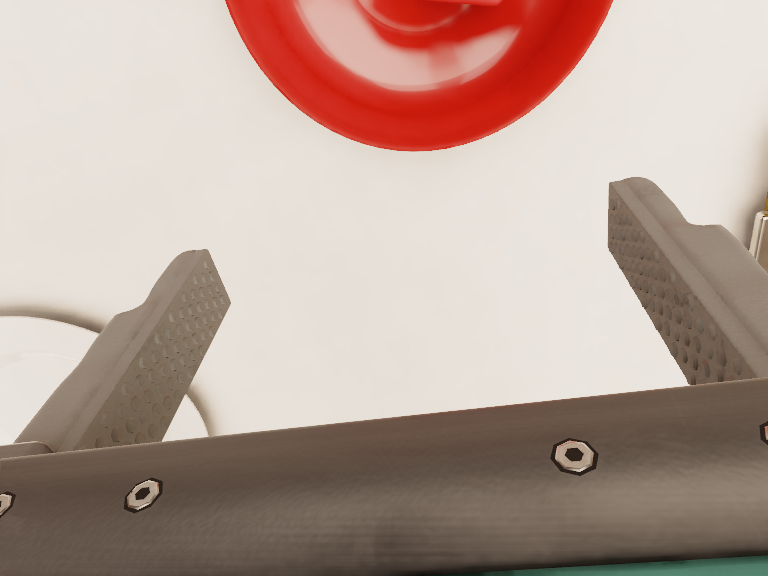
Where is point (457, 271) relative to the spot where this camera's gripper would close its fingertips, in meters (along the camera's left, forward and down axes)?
(-0.050, 0.250, -0.001)

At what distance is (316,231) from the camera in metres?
0.390

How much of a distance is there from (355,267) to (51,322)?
250mm

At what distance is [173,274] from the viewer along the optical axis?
14.4 cm

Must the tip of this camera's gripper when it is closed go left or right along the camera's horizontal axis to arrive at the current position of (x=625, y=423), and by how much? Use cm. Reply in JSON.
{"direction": "right", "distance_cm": 2.1}

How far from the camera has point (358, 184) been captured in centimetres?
36.9

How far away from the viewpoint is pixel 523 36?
0.968 feet

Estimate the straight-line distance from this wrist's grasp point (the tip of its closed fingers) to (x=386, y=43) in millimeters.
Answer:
203

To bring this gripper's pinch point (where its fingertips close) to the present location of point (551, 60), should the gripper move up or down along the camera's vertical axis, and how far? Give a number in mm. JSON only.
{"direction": "up", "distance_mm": 106}

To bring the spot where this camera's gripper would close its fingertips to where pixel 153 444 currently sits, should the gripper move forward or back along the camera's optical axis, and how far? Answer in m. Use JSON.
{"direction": "back", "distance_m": 0.080}

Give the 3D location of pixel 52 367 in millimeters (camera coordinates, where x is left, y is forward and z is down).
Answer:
(291, 473, 70)

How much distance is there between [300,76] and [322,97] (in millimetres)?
16

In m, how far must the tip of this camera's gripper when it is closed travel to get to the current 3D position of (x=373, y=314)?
0.279

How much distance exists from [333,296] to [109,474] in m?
0.352

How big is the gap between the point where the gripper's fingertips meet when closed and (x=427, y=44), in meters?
0.203

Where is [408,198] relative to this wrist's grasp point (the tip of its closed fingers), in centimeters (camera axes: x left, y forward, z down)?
(-1.2, 22.0, -5.0)

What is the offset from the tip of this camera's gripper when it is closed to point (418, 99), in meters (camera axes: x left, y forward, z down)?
(-0.015, 0.162, -0.099)

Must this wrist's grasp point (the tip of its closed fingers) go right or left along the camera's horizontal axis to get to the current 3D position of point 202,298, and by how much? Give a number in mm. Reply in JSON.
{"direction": "left", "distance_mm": 55}

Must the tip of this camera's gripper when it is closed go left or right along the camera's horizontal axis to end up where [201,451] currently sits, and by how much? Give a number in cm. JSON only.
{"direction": "left", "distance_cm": 2.9}

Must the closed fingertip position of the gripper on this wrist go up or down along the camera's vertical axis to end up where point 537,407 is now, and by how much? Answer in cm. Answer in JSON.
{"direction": "down", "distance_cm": 2.6}
